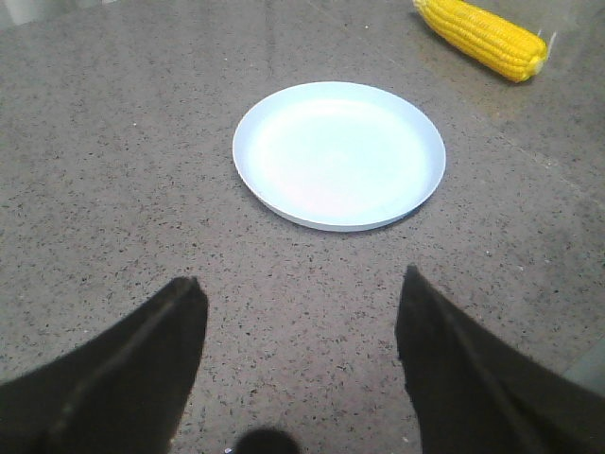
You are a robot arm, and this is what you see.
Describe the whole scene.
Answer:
A pale round plate sits on a brownish, speckled surface. A piece of corn lies near the top right corner, partly cut off by the edge of the photo. Dark, blurry gripper parts show along the bottom.
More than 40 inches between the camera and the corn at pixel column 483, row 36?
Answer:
no
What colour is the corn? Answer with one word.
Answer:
Yellow
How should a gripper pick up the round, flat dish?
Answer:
Grip it gently by the rim and keep it level as you lift.
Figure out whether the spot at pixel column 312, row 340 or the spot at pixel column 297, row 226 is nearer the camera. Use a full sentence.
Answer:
For the spot at pixel column 297, row 226 versus the spot at pixel column 312, row 340, closer to the camera is the spot at pixel column 312, row 340.
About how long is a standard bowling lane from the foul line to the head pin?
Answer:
About 18 metres (60 feet)
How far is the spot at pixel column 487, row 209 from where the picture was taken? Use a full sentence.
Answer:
Looking through the camera, the spot at pixel column 487, row 209 is about 14.8 inches away.
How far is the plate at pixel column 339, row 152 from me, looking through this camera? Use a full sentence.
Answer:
In this image, the depth of the plate at pixel column 339, row 152 is roughly 16.4 inches.
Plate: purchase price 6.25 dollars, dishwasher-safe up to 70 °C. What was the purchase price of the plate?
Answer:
6.25 dollars
